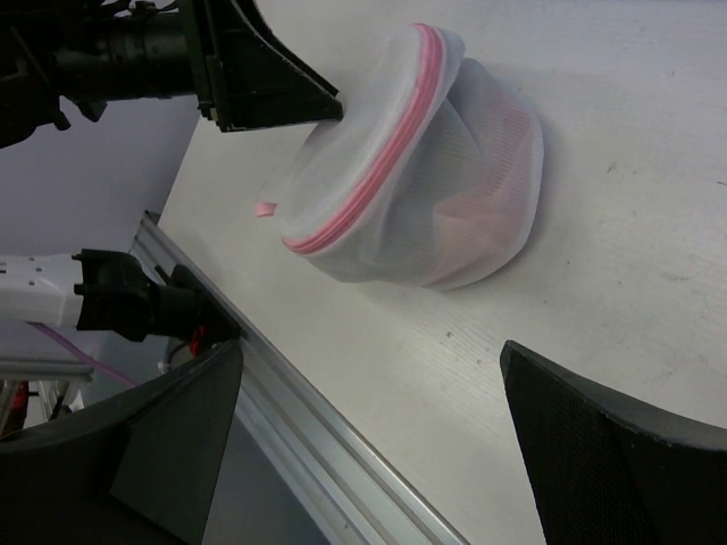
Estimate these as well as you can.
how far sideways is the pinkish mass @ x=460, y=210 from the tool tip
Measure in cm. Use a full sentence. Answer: With respect to the gripper tips, the lateral displacement of the pinkish mass @ x=460, y=210 is 5.3 centimeters to the right.
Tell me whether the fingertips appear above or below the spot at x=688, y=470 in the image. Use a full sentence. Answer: In the image, the fingertips are above the spot at x=688, y=470.
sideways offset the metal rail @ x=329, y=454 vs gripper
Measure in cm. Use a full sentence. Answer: To line the gripper up with the metal rail @ x=329, y=454, it needs to move 3.7 centimeters to the left.
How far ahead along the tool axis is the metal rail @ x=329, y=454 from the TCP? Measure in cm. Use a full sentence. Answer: Looking down the gripper's axis, the fingertips are behind the metal rail @ x=329, y=454 by 5.2 centimeters.
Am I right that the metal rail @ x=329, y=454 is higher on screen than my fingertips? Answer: No.
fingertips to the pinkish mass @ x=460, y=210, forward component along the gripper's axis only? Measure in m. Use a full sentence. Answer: Along the tool axis, the pinkish mass @ x=460, y=210 sits beyond the tool tip by 0.120 meters.
